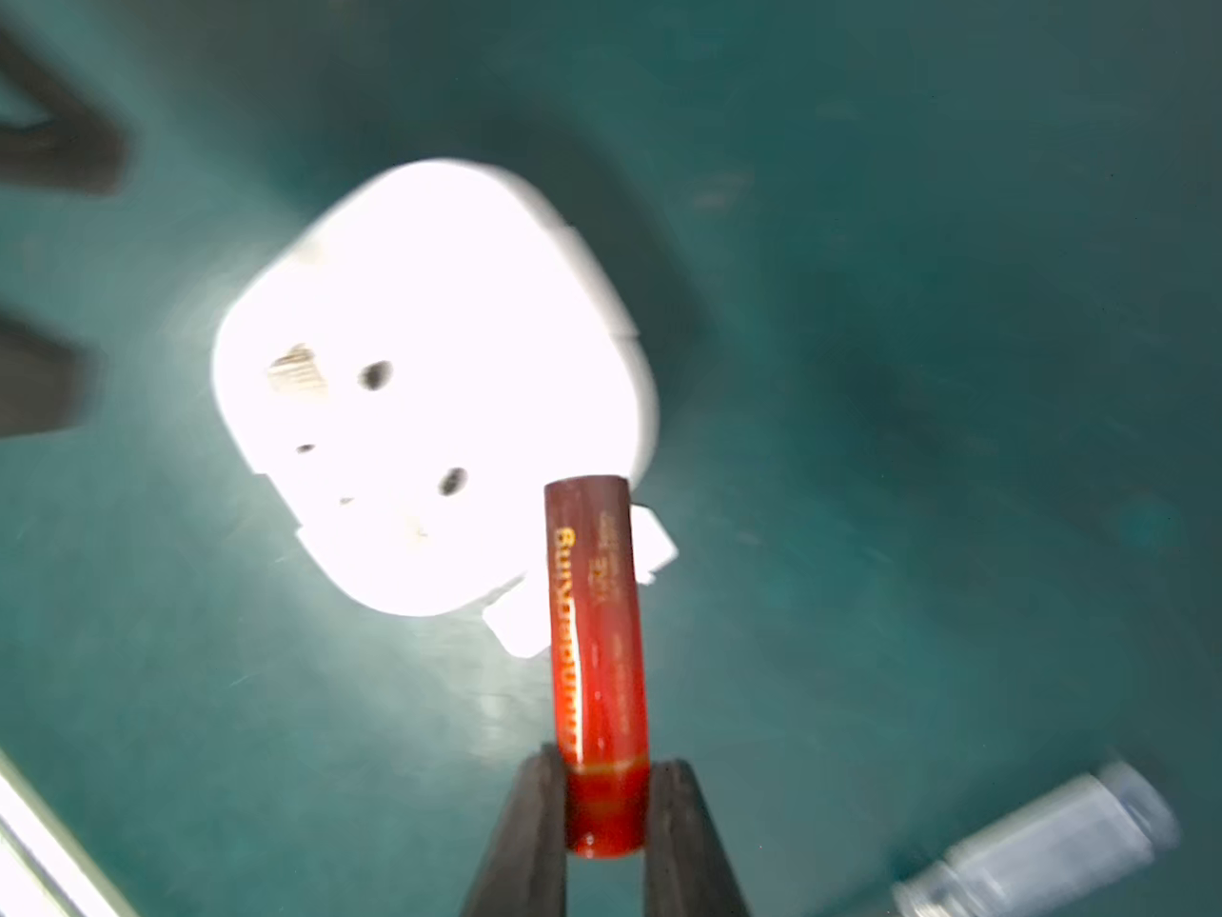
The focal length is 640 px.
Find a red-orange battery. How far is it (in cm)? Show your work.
Pixel: (601, 703)
Edges: (553, 670), (642, 664)
Apparent size = sqrt((642 - 553)^2 + (670 - 664)^2) = 89 px
Physical size ≈ 1.3 cm
Depth = focal length * physical size / apparent size = 640 * 1.3 / 89 = 9.3 cm
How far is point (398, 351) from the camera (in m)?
0.177
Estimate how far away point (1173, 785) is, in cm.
18.6
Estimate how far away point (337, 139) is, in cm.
19.1
